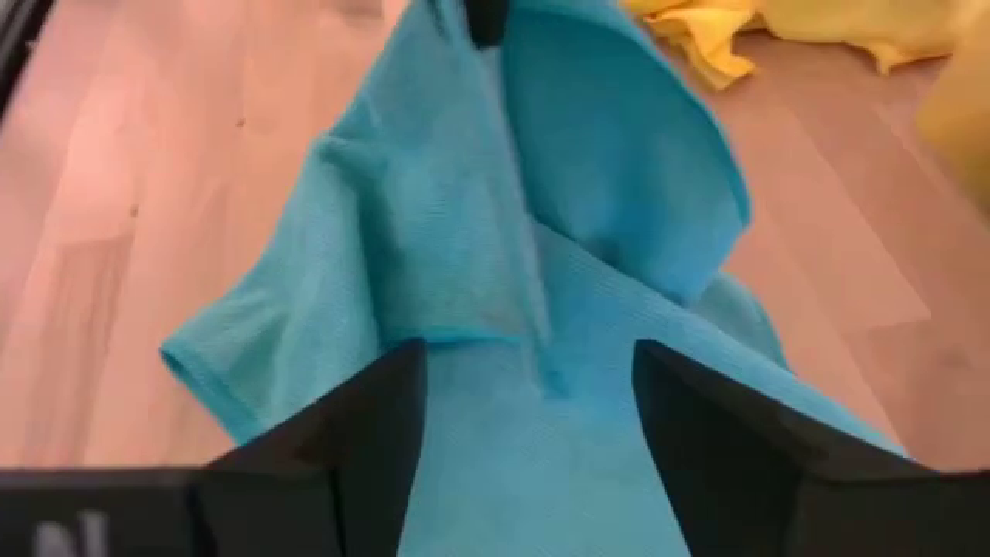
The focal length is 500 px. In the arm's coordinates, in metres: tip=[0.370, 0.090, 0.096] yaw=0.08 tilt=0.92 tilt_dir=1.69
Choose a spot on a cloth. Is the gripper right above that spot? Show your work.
Cloth: at (908, 30)
Spot straight below the gripper: (534, 465)
Error right in the picture ≈ 0.233 m
Error up in the picture ≈ 0.242 m
Picture right, in the arm's axes = (cos(yaw), sin(yaw)) = (cos(0.08), sin(0.08)) = (0.997, 0.080)
Picture up, in the arm's axes = (-sin(yaw), cos(yaw)) = (-0.080, 0.997)
Move = error right · picture right + error up · picture up = 0.233 · (0.997, 0.080) + 0.242 · (-0.080, 0.997) = (0.213, 0.260) m
New position = tip + move = (0.370, 0.090) + (0.213, 0.260) = (0.583, 0.350) m
Distance to move = √(0.213² + 0.260²) = 0.336 m
Lined up (within 0.02 m)? 0.336 ≥ 0.02, so no
